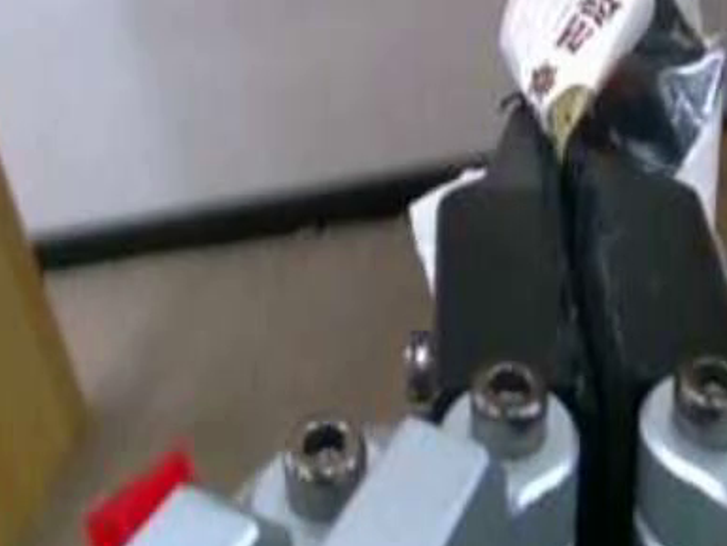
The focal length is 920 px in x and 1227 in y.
From the lens, the point at <295, 303> is about 113 cm away.
From the lens, the point at <61, 10> is about 122 cm away.
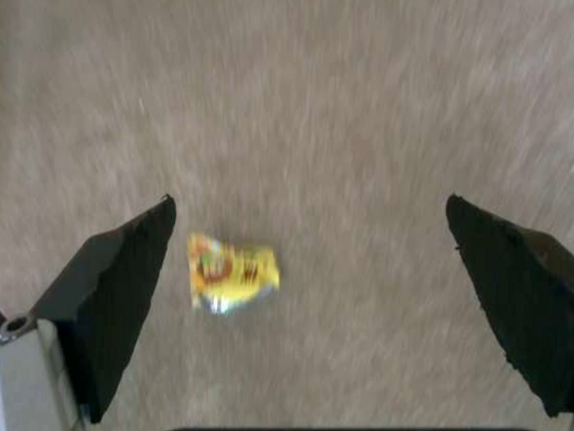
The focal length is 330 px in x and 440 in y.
From the lens, the yellow wrapper at <232, 272> is about 33 cm away.
From the lens, the point at <428, 401> is about 30 cm away.
